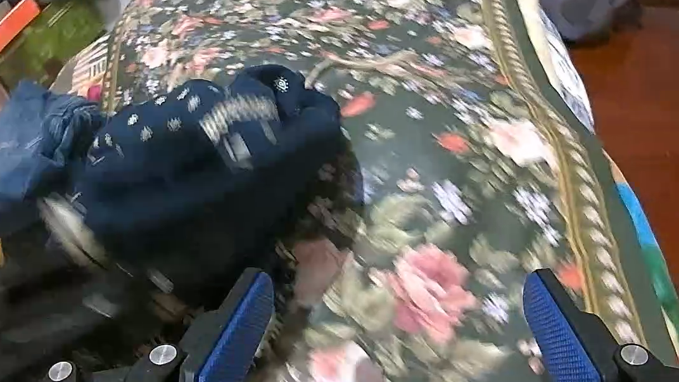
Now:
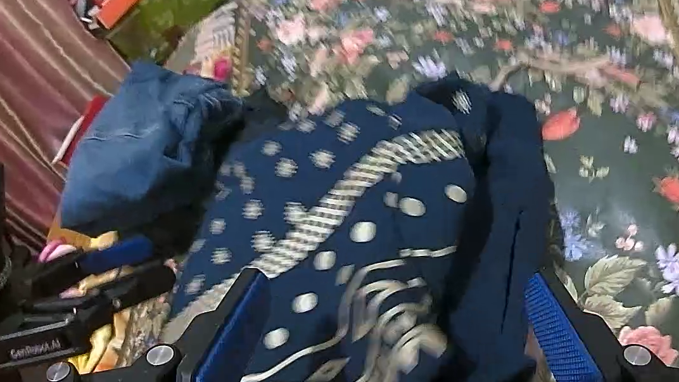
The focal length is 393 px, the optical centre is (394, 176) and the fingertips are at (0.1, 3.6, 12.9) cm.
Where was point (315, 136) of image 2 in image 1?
[167, 107]
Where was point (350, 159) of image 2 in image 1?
[193, 122]
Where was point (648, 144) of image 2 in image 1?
[435, 112]
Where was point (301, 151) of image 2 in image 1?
[157, 119]
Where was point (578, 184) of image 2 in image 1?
[366, 144]
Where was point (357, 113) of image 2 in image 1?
[199, 89]
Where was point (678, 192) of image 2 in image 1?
[456, 143]
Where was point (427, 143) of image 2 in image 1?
[250, 106]
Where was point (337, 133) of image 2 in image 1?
[184, 103]
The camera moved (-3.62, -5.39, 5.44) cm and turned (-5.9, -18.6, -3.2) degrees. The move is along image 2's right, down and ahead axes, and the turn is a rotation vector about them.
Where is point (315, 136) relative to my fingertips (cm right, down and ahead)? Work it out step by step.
In image 1: (167, 107)
Lens distortion: too large to triangulate
Depth ≈ 20.1 cm
Right of the camera = (x − centre x) × depth / focal length = (315 − 394) × 20.1 / 393 = -4.0 cm
Down from the camera = (y − centre y) × depth / focal length = (136 − 176) × 20.1 / 393 = -2.0 cm
Offset = (right, down, depth) − fingertips = (-4.0, -2.0, 20.1) − (0.1, 3.6, 12.9) = (-4.1, -5.6, 7.2) cm
If I closed now, would that point be between the fingertips? no
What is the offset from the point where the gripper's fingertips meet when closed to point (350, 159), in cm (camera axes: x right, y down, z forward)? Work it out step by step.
In image 1: (193, 122)
Lens distortion: too large to triangulate
Depth ≈ 18.3 cm
Right of the camera = (x − centre x) × depth / focal length = (350 − 394) × 18.3 / 393 = -2.0 cm
Down from the camera = (y − centre y) × depth / focal length = (159 − 176) × 18.3 / 393 = -0.8 cm
Offset = (right, down, depth) − fingertips = (-2.0, -0.8, 18.3) − (0.1, 3.6, 12.9) = (-2.1, -4.4, 5.4) cm
If I closed now, would that point be between the fingertips? no
